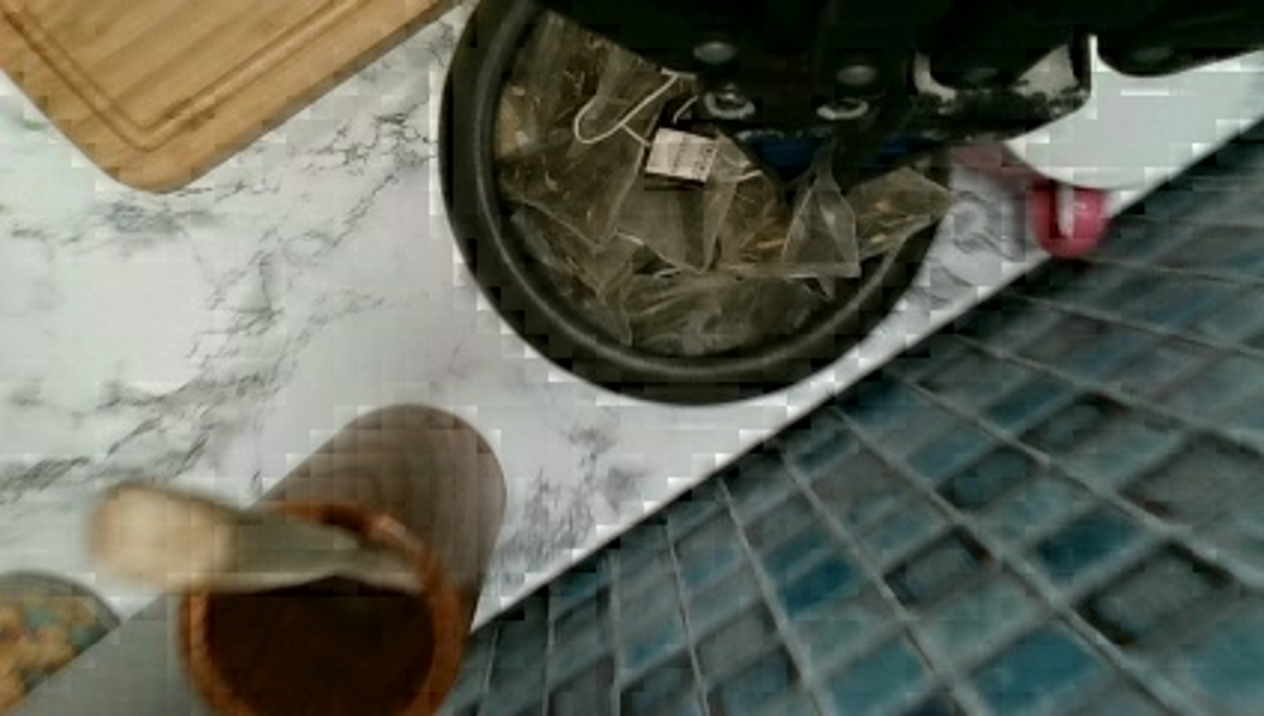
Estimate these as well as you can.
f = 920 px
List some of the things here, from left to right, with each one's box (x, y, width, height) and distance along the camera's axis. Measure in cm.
wooden cutting board: [0, 0, 450, 191], 38.1 cm
bowl of nuts: [0, 573, 119, 140], 39.8 cm
wooden-handled utensil: [89, 483, 331, 111], 12.8 cm
brown wooden cup: [179, 504, 289, 212], 35.4 cm
black round bowl: [441, 0, 495, 406], 28.2 cm
clear plastic tea bag: [495, 15, 113, 146], 26.8 cm
clear plastic tea bag: [501, 45, 176, 203], 27.3 cm
clear plastic tea bag: [510, 209, 128, 137], 28.5 cm
clear plastic tea bag: [617, 140, 125, 131], 27.4 cm
clear plastic tea bag: [623, 271, 200, 84], 28.3 cm
pink plastic object: [1028, 179, 81, 81], 36.5 cm

